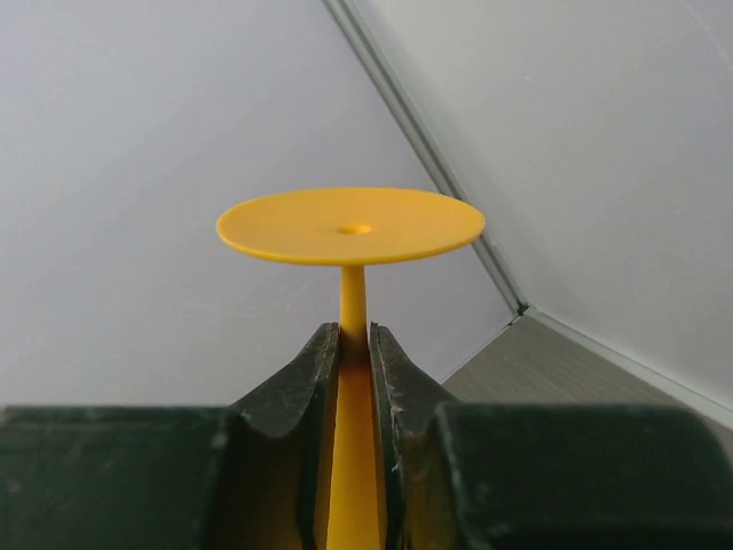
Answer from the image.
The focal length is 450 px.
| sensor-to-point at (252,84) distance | 0.650 m |
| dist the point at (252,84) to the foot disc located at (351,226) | 0.605 m |
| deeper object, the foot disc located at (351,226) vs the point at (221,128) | the point at (221,128) |
